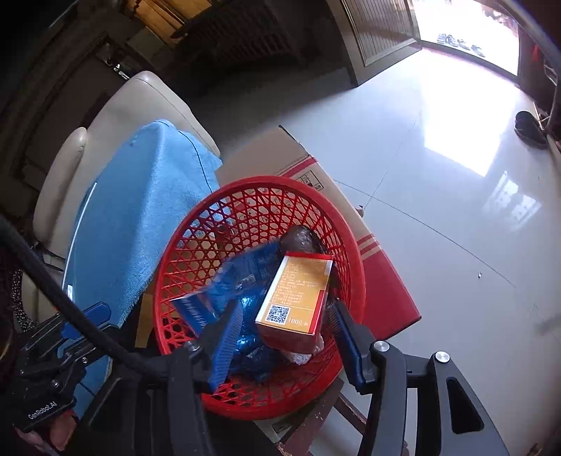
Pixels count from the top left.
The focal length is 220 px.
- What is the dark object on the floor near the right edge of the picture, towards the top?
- It is a dark shoe or sandal.
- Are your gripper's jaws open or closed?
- Open
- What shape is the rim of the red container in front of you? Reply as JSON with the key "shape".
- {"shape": "round"}
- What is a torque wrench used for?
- It is used to tighten a nut or bolt to a specific torque.
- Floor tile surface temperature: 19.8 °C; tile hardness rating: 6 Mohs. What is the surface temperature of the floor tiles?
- 19.8 °C
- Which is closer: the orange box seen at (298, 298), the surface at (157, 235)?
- The orange box seen at (298, 298).
